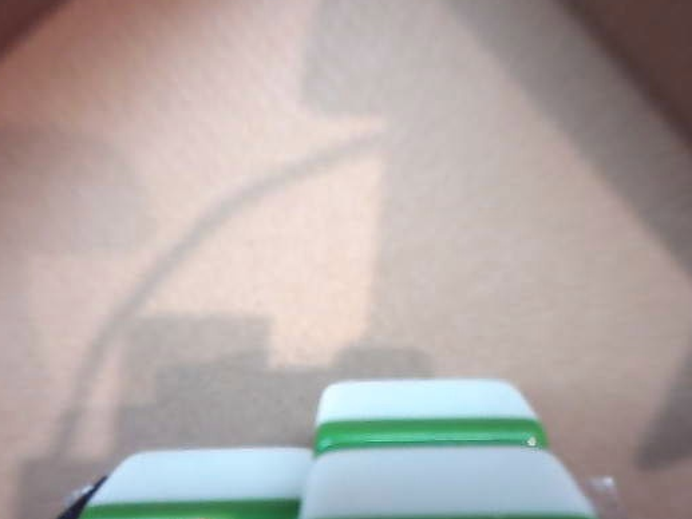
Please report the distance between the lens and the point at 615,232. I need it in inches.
4.7 in

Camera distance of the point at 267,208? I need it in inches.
4.9 in

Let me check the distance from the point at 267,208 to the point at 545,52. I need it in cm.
6.4 cm

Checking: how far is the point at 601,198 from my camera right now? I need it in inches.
4.7 in

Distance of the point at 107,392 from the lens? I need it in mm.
128 mm

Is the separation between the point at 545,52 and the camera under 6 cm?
Nope

